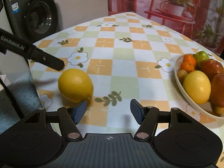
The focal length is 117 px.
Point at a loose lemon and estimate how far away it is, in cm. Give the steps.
Pixel: (75, 85)
Edges: (58, 89), (92, 81)
Apparent span = √((92 - 58)² + (89 - 81)²) = 35 px
True span ≈ 5.5 cm
Depth = focal length · true span / apparent span = 117 · 5.5 / 35 = 18.4 cm
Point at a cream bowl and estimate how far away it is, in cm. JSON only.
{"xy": [196, 108], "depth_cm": 15.5}
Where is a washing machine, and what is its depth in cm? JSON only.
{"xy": [38, 15], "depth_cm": 92.1}
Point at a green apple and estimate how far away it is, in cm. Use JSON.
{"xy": [201, 57], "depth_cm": 22.1}
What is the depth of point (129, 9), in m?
0.765
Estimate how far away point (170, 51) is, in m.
0.308
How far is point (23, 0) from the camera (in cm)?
59.3
